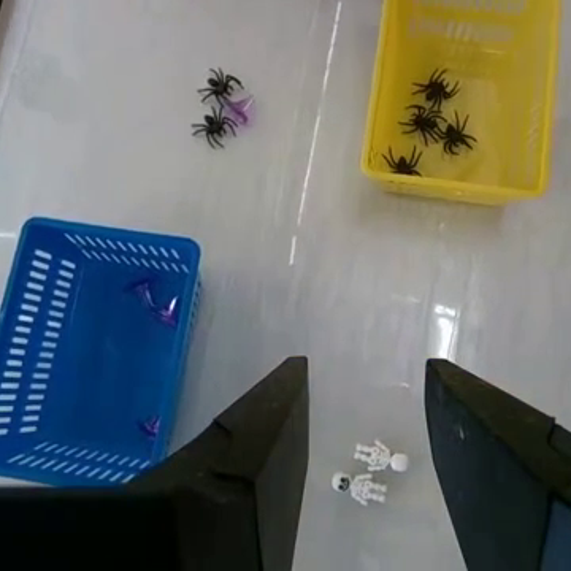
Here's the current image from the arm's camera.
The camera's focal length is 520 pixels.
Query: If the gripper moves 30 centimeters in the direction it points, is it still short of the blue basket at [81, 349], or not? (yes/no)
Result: No.
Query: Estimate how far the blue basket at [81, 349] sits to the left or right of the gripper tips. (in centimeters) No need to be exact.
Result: My estimate is 18 centimeters left.
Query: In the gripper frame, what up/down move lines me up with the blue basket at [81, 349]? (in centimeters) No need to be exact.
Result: Go 10 centimeters down.
